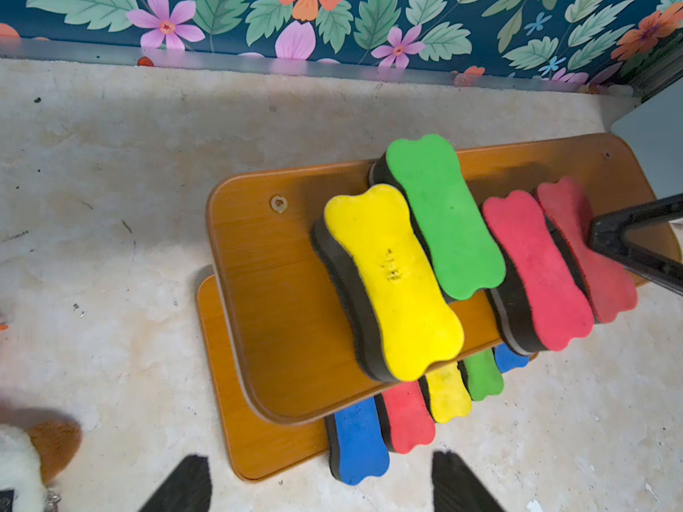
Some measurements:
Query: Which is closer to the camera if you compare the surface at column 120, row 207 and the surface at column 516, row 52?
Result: surface at column 120, row 207
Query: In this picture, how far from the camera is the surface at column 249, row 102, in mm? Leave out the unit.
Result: 348
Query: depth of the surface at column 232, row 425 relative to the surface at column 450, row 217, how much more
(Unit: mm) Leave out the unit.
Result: 82
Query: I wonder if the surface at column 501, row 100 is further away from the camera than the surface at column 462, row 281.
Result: Yes.
